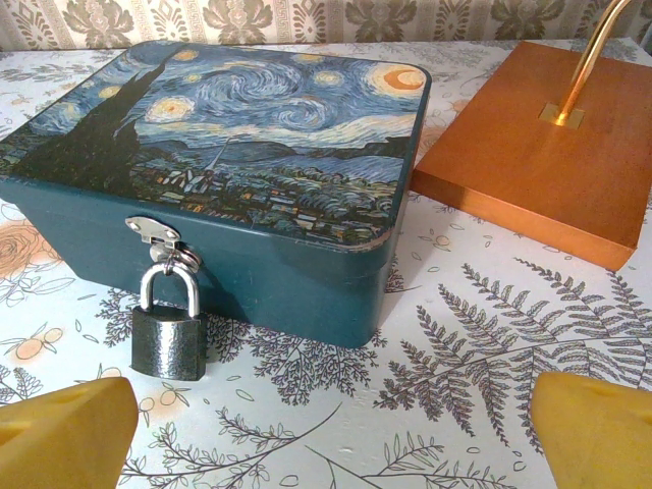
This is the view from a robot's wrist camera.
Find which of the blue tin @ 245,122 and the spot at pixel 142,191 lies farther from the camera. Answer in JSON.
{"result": "blue tin @ 245,122"}
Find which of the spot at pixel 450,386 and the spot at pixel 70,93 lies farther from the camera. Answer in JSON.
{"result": "spot at pixel 70,93"}
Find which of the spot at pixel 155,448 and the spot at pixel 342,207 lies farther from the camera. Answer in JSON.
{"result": "spot at pixel 155,448"}
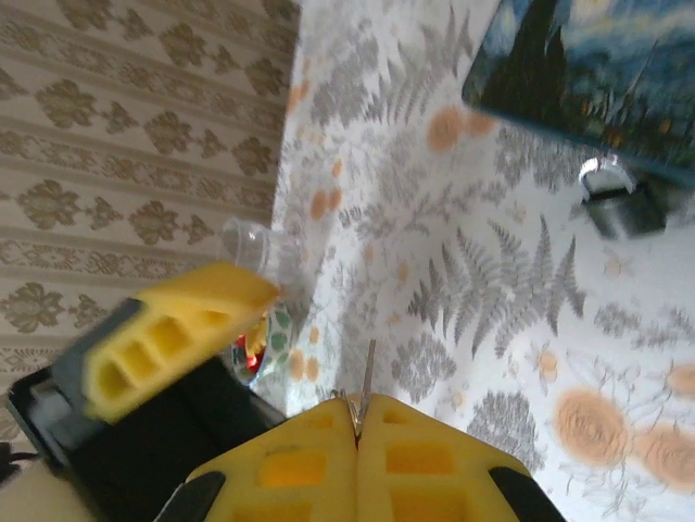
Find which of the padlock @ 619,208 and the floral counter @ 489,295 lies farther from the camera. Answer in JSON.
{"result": "floral counter"}
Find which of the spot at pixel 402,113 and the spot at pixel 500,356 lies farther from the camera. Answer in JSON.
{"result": "spot at pixel 402,113"}
